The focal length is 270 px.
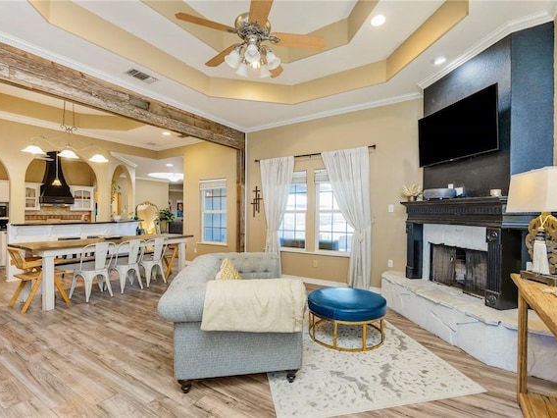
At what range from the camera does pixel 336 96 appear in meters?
4.14

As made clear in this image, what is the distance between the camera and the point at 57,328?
3.16 metres

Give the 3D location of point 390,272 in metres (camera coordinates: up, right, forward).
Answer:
(-0.94, 1.68, 3.95)

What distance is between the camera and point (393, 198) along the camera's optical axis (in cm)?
414

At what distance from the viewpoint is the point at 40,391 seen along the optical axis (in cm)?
207

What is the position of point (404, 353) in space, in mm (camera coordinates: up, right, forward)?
(-1350, 1180, 2468)

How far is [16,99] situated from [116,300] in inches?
185

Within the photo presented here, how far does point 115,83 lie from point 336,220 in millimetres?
3858

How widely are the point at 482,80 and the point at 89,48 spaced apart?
428cm

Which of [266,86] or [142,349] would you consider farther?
[266,86]

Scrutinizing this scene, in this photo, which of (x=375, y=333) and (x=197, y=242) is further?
(x=197, y=242)

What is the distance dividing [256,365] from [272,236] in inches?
132

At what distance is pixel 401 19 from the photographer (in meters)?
2.88

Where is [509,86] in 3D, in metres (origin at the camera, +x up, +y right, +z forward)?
(1.17, 2.23, 2.49)

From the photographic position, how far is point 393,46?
11.0ft

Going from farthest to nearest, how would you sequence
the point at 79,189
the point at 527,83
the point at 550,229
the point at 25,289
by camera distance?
the point at 79,189 → the point at 25,289 → the point at 527,83 → the point at 550,229

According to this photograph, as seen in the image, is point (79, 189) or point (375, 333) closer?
point (375, 333)

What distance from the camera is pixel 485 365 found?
2266 mm

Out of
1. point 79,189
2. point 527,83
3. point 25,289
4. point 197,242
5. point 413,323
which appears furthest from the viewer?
point 79,189

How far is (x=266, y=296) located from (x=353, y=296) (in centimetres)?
129

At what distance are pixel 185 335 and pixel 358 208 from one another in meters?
3.23

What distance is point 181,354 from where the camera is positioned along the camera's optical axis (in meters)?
1.95

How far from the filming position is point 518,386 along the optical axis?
71.6 inches
